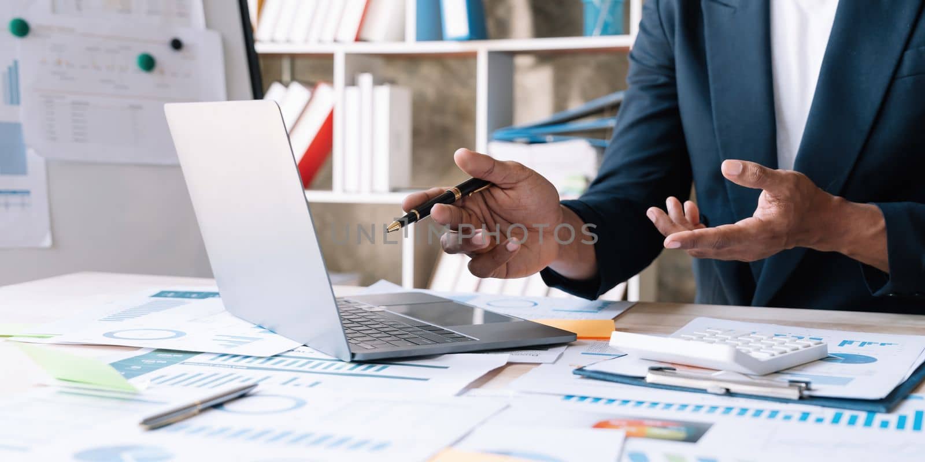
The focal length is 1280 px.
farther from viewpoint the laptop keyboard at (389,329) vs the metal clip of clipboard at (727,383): The laptop keyboard
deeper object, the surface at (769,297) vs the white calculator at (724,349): The surface at (769,297)
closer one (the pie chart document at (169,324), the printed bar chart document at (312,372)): The printed bar chart document
